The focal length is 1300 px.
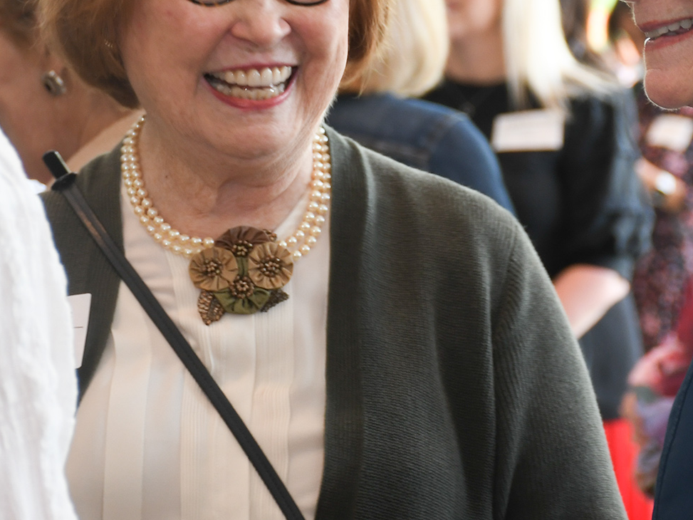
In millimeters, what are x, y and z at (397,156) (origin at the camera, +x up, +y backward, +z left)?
(216, -2708, -107)

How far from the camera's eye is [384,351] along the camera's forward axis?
160cm

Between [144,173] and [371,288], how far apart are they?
1.23 ft

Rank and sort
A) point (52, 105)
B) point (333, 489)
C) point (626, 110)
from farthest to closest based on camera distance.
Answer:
point (626, 110) → point (52, 105) → point (333, 489)

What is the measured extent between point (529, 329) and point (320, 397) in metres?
0.27

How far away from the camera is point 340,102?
2.90m

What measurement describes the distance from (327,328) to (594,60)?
269 cm

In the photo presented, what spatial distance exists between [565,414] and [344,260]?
339 mm

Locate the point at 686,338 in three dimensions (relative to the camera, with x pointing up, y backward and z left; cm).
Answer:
(-18, -298, -79)

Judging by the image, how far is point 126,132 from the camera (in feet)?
6.39

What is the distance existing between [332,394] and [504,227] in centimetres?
33

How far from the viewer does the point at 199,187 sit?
5.74ft

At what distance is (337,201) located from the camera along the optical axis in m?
1.72

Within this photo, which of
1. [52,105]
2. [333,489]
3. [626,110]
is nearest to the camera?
[333,489]

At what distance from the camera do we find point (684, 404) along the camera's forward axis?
1293mm

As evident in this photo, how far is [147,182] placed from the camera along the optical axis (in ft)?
5.85

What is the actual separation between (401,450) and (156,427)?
29 centimetres

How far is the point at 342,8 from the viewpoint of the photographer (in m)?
1.73

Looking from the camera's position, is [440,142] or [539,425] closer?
[539,425]

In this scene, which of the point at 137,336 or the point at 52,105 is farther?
the point at 52,105

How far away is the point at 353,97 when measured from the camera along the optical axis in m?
2.89

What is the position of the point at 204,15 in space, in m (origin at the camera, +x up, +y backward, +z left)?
(0.31, -1.66, 0.18)

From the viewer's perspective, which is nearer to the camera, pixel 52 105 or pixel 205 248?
pixel 205 248
